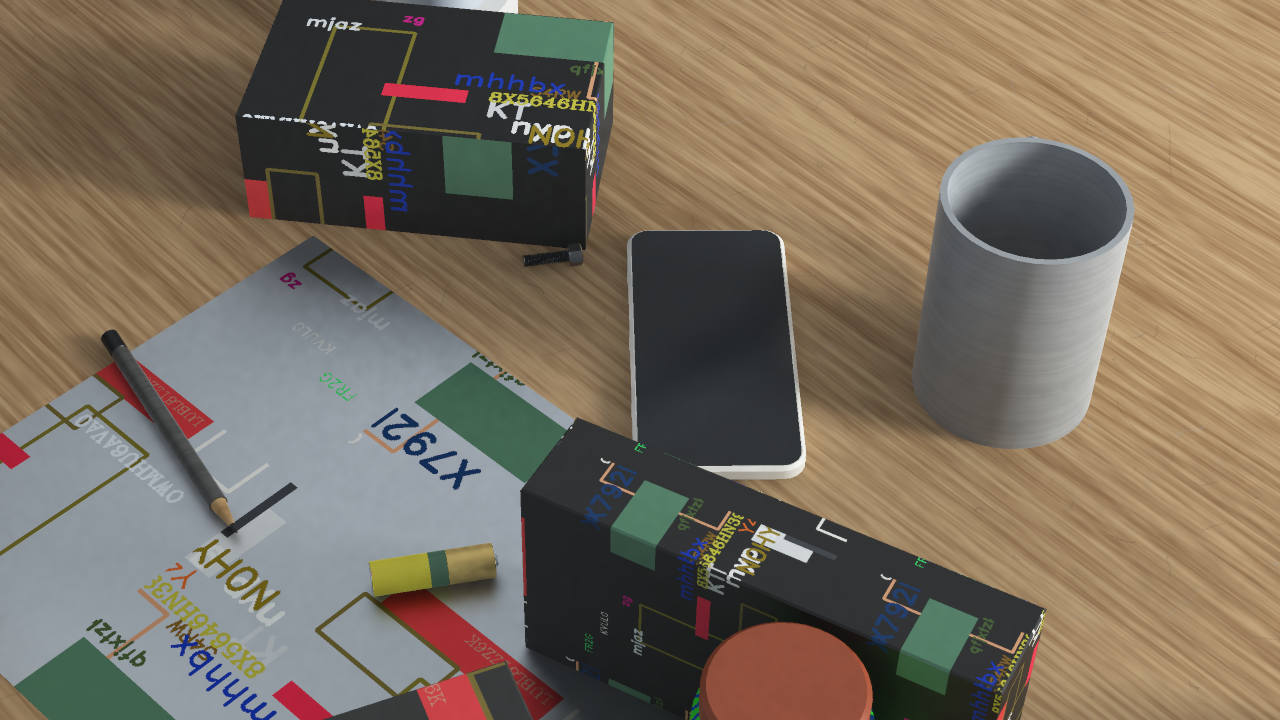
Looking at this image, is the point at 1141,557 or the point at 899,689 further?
the point at 1141,557

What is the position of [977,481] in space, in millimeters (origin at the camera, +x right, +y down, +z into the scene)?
(143, 52, 923)

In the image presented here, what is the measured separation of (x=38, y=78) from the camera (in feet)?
3.627

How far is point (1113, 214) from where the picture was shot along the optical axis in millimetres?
905

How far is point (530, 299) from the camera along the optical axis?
3.272ft

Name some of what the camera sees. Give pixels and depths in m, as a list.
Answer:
- bolt [558, 256]: 1.009 m
- box [737, 562]: 0.767 m

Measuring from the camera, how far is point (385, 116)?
0.990m

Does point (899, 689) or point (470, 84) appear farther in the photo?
point (470, 84)

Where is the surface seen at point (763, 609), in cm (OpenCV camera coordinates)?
(4.3, 8.8, 76.4)

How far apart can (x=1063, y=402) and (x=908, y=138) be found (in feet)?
0.691

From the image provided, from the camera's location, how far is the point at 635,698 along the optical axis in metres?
0.841

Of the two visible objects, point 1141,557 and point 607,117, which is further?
point 607,117

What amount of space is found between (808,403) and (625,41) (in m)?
0.272

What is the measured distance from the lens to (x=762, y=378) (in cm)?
95.2

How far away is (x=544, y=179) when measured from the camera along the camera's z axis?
0.993m

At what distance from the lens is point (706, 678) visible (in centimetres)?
73.0

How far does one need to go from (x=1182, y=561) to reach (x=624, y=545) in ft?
0.841

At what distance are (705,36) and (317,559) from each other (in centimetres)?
39.3
